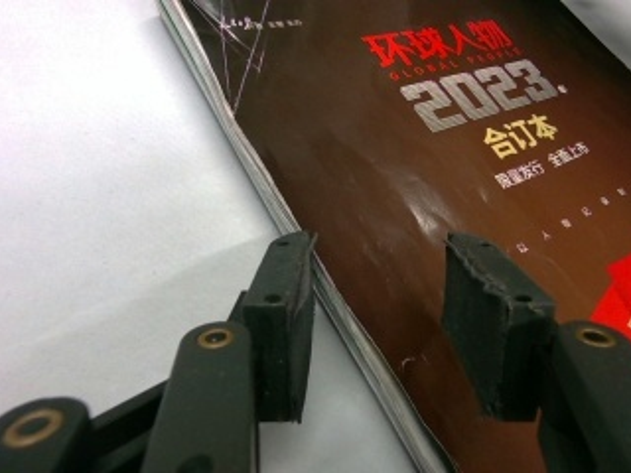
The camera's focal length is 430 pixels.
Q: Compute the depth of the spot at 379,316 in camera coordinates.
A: approx. 9.5 cm
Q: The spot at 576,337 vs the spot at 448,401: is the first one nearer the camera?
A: yes
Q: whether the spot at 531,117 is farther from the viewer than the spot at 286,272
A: yes
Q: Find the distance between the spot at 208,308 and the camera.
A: approx. 10.9 cm
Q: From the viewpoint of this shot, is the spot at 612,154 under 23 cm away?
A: yes
